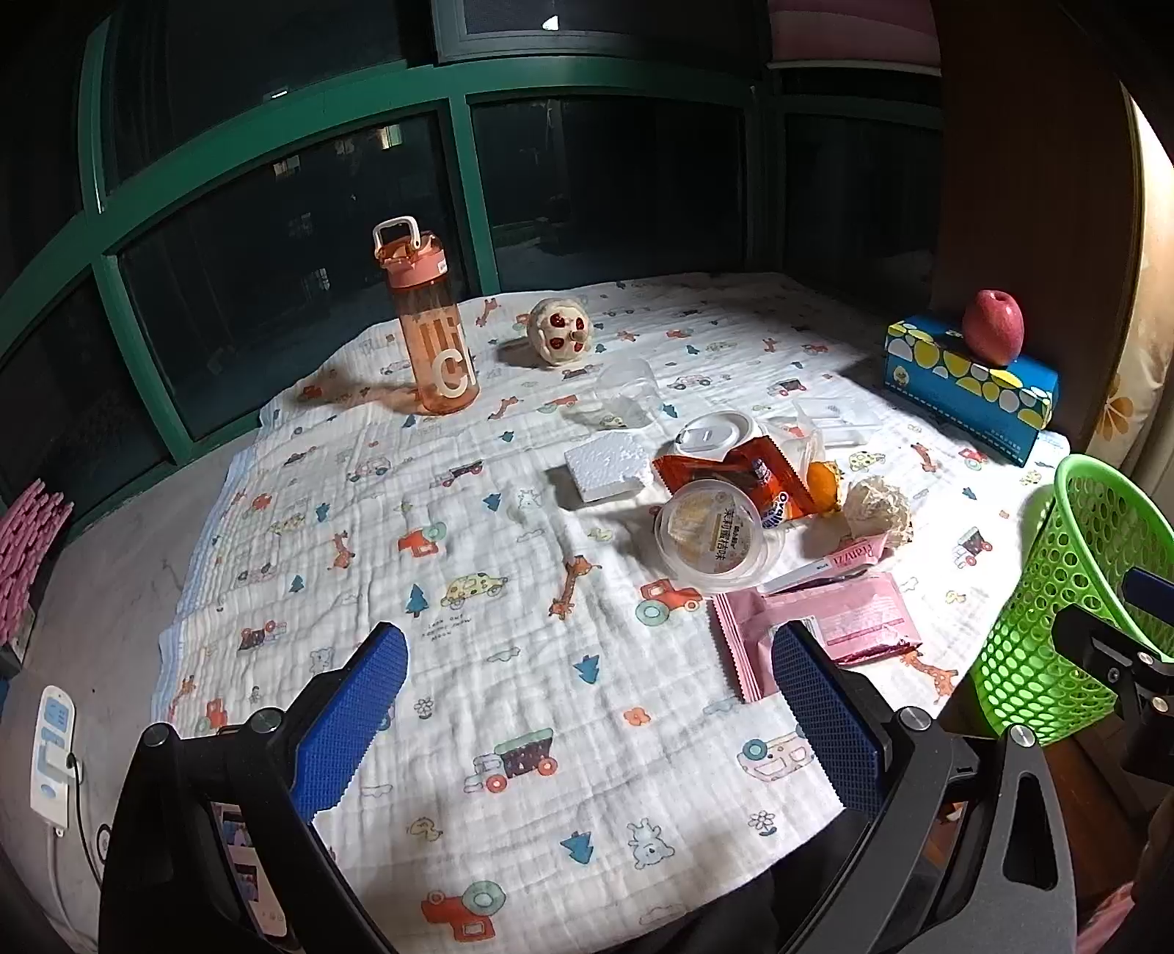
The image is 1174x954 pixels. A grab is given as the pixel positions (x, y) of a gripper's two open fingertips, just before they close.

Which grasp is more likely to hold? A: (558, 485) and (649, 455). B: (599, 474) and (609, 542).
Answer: A

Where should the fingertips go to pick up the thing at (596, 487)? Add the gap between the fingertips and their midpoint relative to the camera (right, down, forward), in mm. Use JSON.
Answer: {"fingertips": [[561, 489], [654, 465]], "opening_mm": 84, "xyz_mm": [20, -20, 385]}

